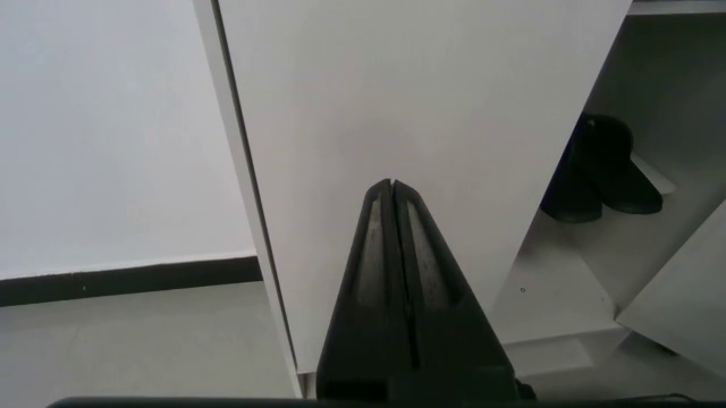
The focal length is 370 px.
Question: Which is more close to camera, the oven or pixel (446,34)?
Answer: Not visible

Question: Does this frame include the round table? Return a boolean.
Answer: False

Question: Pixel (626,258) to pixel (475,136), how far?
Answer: 0.435 meters

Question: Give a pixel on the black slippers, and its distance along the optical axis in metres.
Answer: (601,170), 0.469 meters

